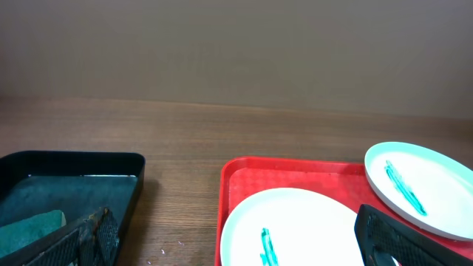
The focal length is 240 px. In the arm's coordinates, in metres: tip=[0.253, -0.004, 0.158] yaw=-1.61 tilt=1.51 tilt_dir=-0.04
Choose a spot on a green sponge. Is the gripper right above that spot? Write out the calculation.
Green sponge: at (25, 231)
Spot straight below the gripper: below the image
Gap right in the image: about -0.193 m
Gap up in the image: about 0.087 m
Image right, in the arm's axes = (cos(yaw), sin(yaw)) = (cos(-1.61), sin(-1.61)) = (-0.039, -0.999)
Image up, in the arm's axes = (-sin(yaw), cos(yaw)) = (0.999, -0.039)
Move = gap right * image right + gap up * image up = -0.193 * (-0.039, -0.999) + 0.087 * (0.999, -0.039) = (0.094, 0.189) m
New position = tip + move = (0.253, -0.004) + (0.094, 0.189) = (0.347, 0.185) m
Distance to move = sqrt(0.094^2 + 0.189^2) = 0.211 m
Lined up (within 0.02 m)? 0.211 >= 0.02, so no
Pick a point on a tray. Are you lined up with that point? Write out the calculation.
Tray: at (335, 179)
Spot straight below the gripper: below the image
Gap right in the image: about 0.175 m
Gap up in the image: about 0.235 m
Image right, in the arm's axes = (cos(yaw), sin(yaw)) = (cos(-1.61), sin(-1.61)) = (-0.039, -0.999)
Image up, in the arm's axes = (-sin(yaw), cos(yaw)) = (0.999, -0.039)
Move = gap right * image right + gap up * image up = 0.175 * (-0.039, -0.999) + 0.235 * (0.999, -0.039) = (0.228, -0.184) m
New position = tip + move = (0.253, -0.004) + (0.228, -0.184) = (0.481, -0.188) m
Distance to move = sqrt(0.228^2 + (-0.184)^2) = 0.293 m
Lined up (within 0.02 m)? 0.293 >= 0.02, so no
